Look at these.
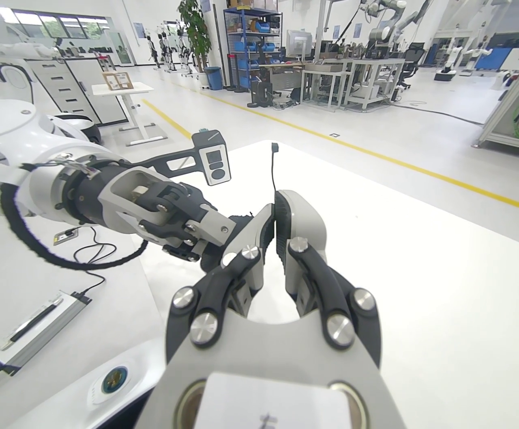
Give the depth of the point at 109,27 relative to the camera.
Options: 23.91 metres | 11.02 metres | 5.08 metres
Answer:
5.08 metres
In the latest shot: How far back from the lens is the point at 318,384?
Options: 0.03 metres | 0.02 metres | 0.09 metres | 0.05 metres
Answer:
0.05 metres
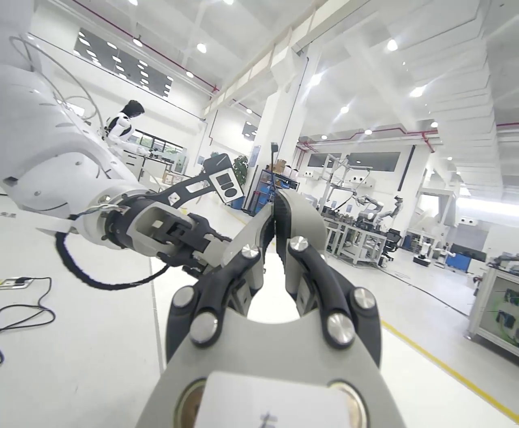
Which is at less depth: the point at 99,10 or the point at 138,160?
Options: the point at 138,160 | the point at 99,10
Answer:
the point at 138,160
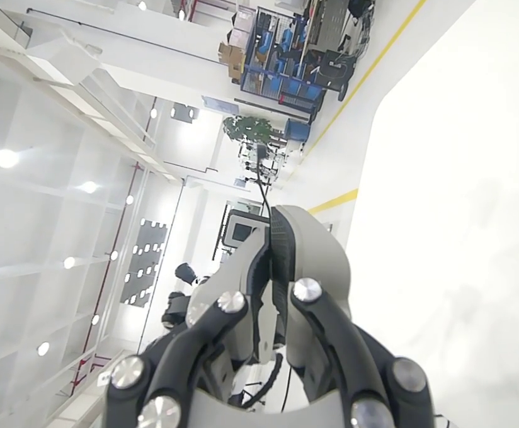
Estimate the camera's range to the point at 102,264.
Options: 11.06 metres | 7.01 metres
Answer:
7.01 metres
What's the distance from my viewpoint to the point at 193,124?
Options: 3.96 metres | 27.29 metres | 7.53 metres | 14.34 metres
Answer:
7.53 metres
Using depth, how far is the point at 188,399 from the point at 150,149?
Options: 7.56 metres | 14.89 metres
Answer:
7.56 metres
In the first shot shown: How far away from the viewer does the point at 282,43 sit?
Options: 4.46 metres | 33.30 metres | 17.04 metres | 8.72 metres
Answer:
4.46 metres
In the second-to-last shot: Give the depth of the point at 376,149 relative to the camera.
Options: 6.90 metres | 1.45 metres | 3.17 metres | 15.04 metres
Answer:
6.90 metres
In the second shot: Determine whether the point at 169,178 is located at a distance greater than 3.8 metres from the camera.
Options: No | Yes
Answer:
No
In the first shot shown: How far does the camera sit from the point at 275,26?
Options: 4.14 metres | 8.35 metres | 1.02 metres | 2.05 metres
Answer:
4.14 metres
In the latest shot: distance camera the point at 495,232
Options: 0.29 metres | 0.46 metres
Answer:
0.29 metres
